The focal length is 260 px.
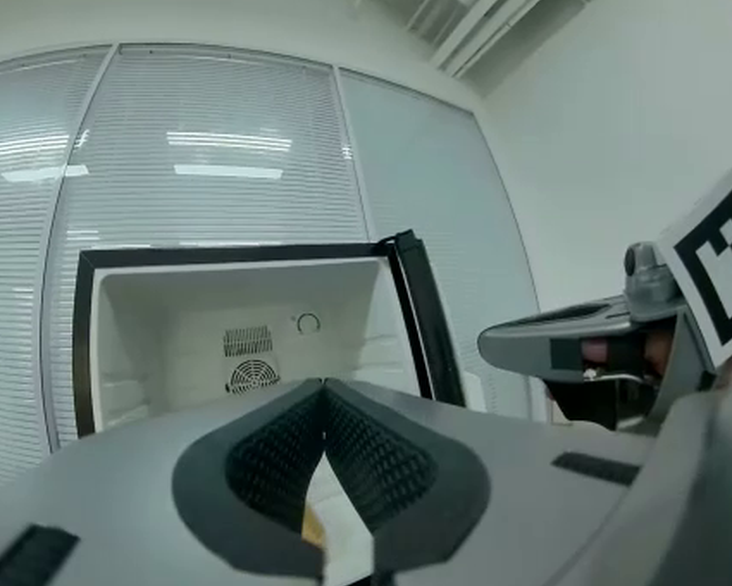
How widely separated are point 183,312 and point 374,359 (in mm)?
338

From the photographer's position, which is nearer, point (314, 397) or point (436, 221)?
point (314, 397)

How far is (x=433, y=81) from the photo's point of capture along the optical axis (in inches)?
57.01

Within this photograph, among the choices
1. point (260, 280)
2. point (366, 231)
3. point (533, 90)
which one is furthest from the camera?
point (533, 90)

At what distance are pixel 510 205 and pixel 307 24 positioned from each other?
170.0 centimetres

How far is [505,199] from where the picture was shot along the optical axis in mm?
1533

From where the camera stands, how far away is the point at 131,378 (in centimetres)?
25.3

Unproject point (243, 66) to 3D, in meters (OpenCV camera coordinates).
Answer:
(-0.529, -1.032, 0.826)

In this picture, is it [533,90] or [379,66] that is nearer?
[379,66]

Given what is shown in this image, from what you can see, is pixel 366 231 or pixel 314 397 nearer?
pixel 314 397

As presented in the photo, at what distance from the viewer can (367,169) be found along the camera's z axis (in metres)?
1.036

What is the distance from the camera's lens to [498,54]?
152.9cm

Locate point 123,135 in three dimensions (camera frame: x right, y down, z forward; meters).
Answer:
(-0.841, -0.533, 0.560)

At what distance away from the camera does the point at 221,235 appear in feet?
2.350

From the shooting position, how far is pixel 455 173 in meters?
1.330

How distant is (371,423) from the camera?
0.084 metres

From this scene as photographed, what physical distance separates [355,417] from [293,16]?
76.81 inches

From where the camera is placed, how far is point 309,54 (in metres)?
0.991

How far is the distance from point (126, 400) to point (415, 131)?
1.536 m

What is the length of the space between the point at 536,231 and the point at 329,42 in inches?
67.21

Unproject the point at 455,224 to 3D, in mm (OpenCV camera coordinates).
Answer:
(446, -323, 1243)

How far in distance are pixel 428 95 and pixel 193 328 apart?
5.894ft

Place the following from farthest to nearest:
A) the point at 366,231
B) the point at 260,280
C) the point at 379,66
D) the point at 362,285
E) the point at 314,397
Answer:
the point at 379,66, the point at 366,231, the point at 362,285, the point at 260,280, the point at 314,397
